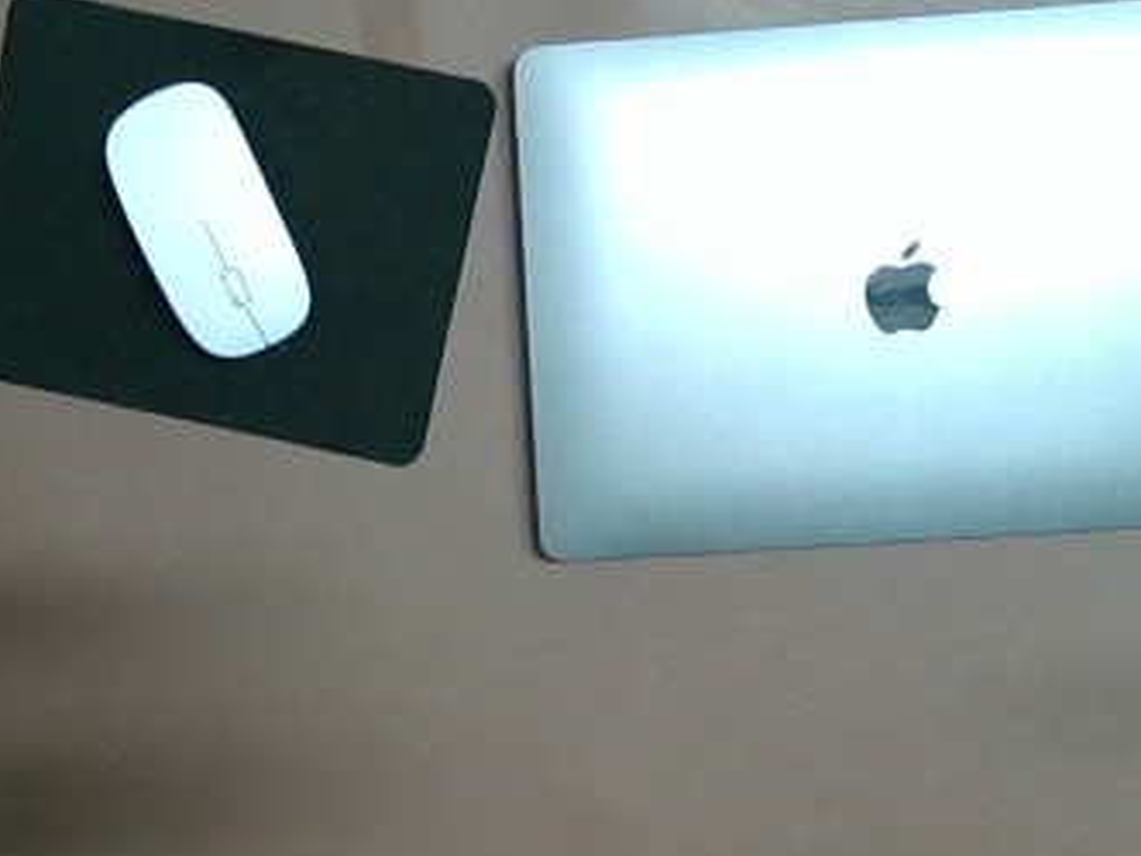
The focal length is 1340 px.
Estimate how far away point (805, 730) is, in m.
0.580
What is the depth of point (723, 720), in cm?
58.1
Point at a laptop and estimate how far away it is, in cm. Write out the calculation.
Location: (898, 280)
Edge pixels: (895, 23), (927, 538)
Size in the image = sqrt((927 - 895)^2 + (538 - 23)^2) = 516 px
Real size ≈ 20.8 cm
Depth = focal length * real size / size in the image = 1340 * 20.8 / 516 = 54.0 cm
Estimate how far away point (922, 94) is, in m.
0.529
